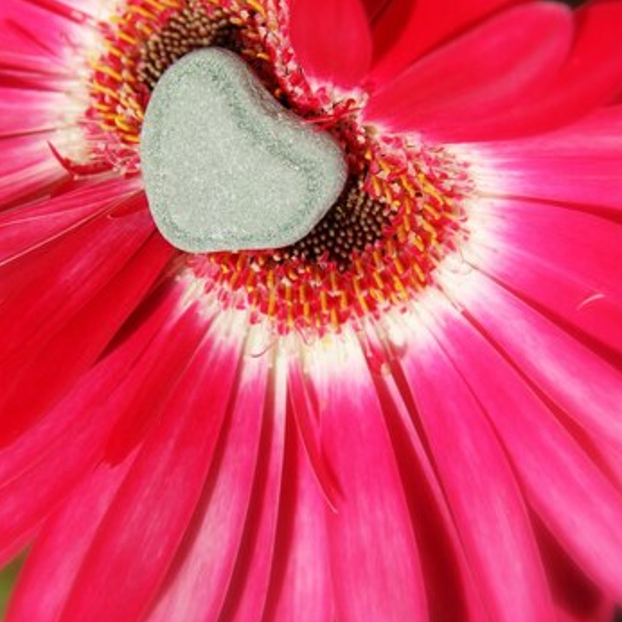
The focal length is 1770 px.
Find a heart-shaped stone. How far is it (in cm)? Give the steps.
Pixel: (232, 160)
Edges: (155, 87), (308, 232)
Size in pixels = sqrt((308 - 155)^2 + (232 - 87)^2) = 211 px
True size: about 1.7 cm
Distance = focal length * true size / size in pixels = 1770 * 1.7 / 211 = 14.3 cm
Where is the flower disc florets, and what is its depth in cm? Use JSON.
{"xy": [380, 171], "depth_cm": 16.2}
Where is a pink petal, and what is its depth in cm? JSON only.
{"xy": [376, 561], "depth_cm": 16.2}
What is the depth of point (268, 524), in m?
0.169
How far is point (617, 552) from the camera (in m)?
0.154
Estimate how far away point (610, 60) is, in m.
0.127
